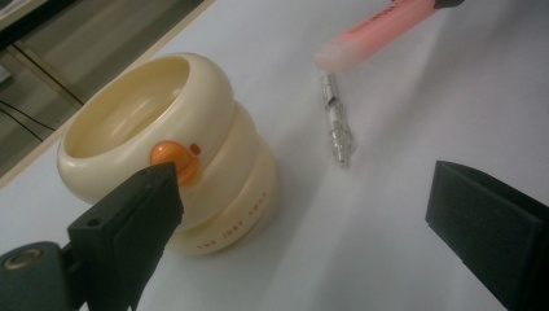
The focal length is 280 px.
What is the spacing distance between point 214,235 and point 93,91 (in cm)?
153.3

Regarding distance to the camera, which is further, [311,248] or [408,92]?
[408,92]

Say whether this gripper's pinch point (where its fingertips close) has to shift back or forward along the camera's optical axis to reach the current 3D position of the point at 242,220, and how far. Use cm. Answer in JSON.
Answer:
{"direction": "forward", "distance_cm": 5.9}

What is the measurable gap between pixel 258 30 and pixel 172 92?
0.758 ft

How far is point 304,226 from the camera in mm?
180

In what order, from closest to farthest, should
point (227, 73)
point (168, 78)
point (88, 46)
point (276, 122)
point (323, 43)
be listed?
point (168, 78)
point (276, 122)
point (323, 43)
point (227, 73)
point (88, 46)

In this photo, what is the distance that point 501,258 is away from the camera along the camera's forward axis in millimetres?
67

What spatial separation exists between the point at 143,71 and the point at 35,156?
1.245 ft

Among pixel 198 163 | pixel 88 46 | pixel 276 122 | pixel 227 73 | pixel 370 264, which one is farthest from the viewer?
pixel 88 46

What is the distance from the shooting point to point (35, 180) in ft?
1.124

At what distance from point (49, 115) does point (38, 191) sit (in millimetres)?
1209

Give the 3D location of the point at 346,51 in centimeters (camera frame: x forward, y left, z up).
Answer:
(15.7, -4.0, 5.9)

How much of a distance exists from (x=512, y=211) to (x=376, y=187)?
0.380 ft

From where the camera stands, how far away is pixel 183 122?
0.127m

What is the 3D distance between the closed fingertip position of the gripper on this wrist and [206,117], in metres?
0.053

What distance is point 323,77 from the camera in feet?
0.844

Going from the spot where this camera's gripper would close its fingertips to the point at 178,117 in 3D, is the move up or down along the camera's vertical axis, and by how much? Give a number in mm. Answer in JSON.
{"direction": "up", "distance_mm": 25}

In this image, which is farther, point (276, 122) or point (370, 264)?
point (276, 122)

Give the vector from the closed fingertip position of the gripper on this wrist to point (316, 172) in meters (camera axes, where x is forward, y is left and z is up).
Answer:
(0.089, -0.020, -0.005)

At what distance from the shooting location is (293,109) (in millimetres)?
253

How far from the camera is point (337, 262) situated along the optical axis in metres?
0.160

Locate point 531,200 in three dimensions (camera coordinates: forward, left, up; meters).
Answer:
(0.065, -0.060, -0.010)

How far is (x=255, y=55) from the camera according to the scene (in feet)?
1.110

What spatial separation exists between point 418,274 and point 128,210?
140 mm

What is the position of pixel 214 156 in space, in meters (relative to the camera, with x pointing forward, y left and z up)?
(0.145, 0.031, 0.000)

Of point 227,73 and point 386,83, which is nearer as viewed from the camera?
point 386,83

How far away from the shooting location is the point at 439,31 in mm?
246
